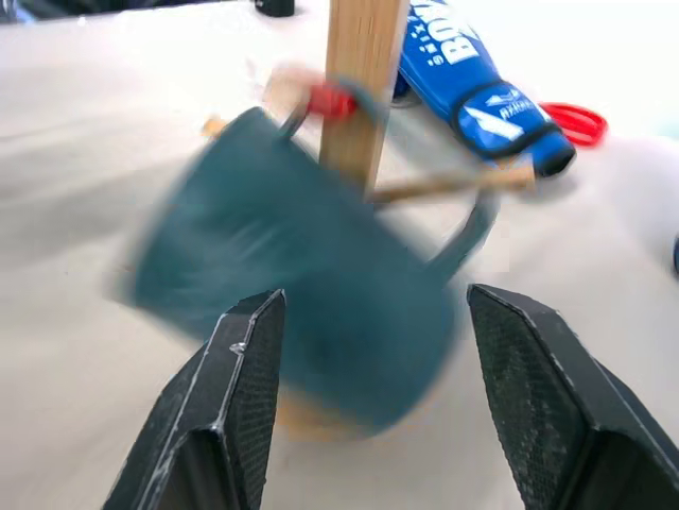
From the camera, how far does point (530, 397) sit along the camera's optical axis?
70 mm

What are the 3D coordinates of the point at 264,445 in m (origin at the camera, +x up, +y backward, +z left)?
(-0.035, -0.077, 0.013)

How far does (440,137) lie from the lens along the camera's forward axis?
1.248 feet

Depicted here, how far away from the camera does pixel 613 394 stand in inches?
2.38

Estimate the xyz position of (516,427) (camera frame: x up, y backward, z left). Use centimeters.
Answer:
(-3.1, -7.5, -3.3)

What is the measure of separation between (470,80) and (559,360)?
0.366m

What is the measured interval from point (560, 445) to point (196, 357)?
5.9 cm

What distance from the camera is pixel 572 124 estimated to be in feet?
1.387

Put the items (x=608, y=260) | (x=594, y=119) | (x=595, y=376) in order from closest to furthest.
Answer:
(x=595, y=376), (x=608, y=260), (x=594, y=119)

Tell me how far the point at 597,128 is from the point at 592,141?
0.028m

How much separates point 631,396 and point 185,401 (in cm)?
6.6

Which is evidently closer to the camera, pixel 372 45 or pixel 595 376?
pixel 595 376

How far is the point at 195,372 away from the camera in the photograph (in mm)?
66

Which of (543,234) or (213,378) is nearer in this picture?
(213,378)

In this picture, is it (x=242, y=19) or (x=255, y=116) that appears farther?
(x=242, y=19)

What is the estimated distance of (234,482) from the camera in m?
0.062

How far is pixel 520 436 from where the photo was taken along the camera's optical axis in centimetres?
7.3

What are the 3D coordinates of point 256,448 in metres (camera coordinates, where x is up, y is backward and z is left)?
(-0.033, -0.072, 0.013)

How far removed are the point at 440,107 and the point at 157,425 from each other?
14.85 inches

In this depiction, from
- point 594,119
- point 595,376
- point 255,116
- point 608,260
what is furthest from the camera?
point 594,119

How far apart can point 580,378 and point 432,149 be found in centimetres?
32.6

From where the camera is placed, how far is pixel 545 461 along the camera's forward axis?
66 mm

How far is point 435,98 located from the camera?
1.253 feet
